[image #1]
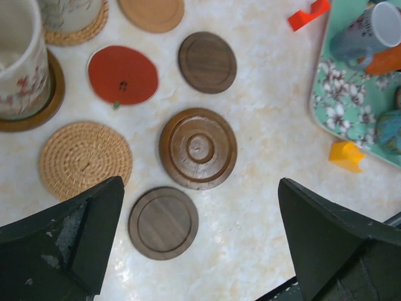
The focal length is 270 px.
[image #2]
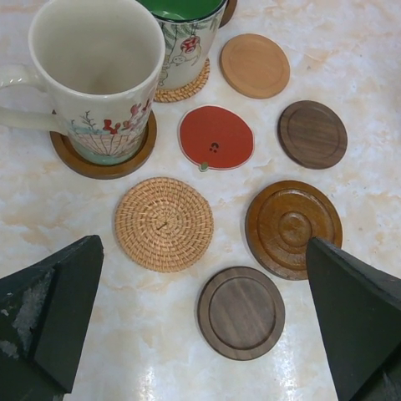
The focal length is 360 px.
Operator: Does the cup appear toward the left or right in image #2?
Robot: Left.
